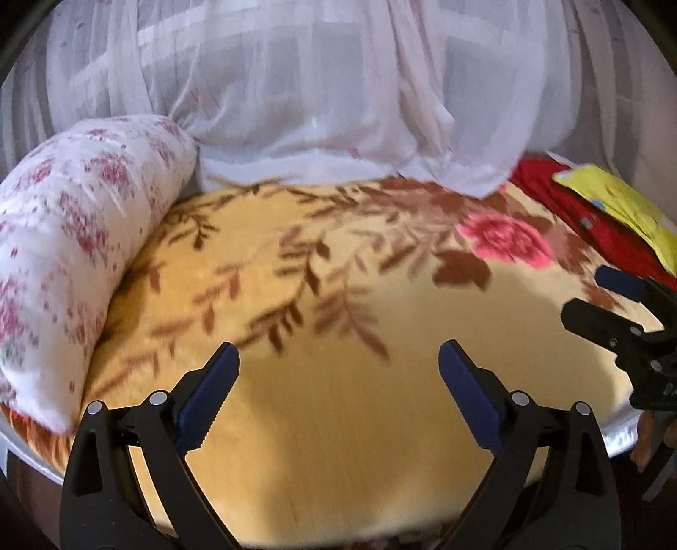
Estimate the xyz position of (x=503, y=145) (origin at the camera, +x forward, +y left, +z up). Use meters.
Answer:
(0.482, -0.393, 0.314)

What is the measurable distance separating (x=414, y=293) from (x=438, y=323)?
55mm

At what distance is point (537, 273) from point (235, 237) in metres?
0.500

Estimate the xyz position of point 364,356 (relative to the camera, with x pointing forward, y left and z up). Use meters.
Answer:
(0.225, -0.021, -0.072)

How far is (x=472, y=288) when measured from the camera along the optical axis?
0.315 metres

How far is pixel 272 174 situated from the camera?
22.20 inches

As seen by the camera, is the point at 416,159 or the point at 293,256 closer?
the point at 293,256

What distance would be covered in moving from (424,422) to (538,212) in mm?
579

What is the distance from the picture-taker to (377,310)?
0.291m

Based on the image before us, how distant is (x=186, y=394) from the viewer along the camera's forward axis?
2.74 inches

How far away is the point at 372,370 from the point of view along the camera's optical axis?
0.209 m

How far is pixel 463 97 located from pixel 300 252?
1.851 ft

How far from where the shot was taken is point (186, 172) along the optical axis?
0.503 m

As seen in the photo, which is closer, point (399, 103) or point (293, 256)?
point (293, 256)

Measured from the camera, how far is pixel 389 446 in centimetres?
14.9

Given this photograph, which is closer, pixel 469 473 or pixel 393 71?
pixel 469 473

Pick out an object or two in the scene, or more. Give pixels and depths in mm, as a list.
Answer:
- sheer white curtain [317, 85]: 451 mm
- bed [338, 423]: 169 mm

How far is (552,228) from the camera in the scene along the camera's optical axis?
42.8cm
